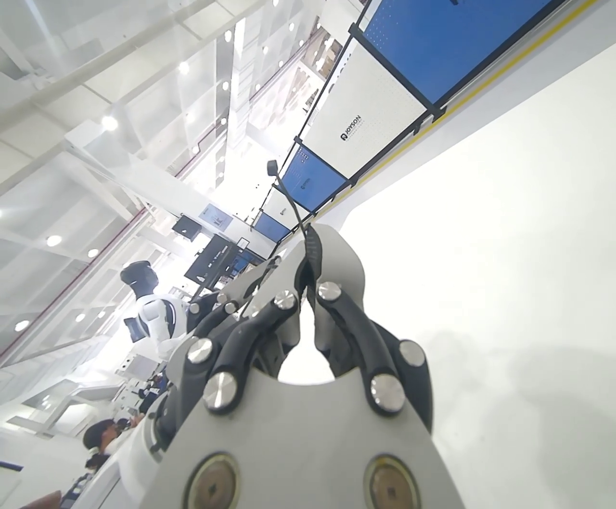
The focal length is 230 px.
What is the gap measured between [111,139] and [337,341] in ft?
20.964

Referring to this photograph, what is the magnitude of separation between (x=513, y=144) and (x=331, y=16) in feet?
29.869

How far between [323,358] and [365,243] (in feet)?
0.859

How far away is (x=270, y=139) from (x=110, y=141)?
3935 millimetres

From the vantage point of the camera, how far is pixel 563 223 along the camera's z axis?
0.649 ft

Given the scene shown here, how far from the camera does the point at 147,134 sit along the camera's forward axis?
17.749 feet

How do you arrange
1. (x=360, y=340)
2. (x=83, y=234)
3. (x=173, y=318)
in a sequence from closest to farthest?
(x=360, y=340) < (x=173, y=318) < (x=83, y=234)

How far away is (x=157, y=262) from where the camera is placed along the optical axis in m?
6.370

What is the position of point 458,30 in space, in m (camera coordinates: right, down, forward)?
(1.057, -1.537, 1.563)

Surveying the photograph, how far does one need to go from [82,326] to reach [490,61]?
32.240 feet

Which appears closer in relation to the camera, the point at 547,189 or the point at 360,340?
the point at 360,340

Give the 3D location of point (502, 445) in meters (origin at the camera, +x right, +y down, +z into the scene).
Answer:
(0.135, 0.143, 0.153)

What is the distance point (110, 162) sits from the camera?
442.5 centimetres

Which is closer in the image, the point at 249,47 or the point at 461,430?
the point at 461,430

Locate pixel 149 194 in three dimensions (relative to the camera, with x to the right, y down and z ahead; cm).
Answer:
(-361.8, -107.7, 476.1)

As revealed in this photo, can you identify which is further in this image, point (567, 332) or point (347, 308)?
point (567, 332)

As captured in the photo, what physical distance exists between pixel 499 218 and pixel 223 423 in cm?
32.2

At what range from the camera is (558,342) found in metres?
0.159

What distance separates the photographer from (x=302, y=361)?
446mm

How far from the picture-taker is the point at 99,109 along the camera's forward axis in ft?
13.872

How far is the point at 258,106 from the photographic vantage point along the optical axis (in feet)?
21.691

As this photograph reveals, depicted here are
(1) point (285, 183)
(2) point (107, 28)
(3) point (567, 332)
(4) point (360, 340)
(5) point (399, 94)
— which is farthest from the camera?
(2) point (107, 28)

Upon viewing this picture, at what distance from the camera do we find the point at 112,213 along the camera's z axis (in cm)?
575.5
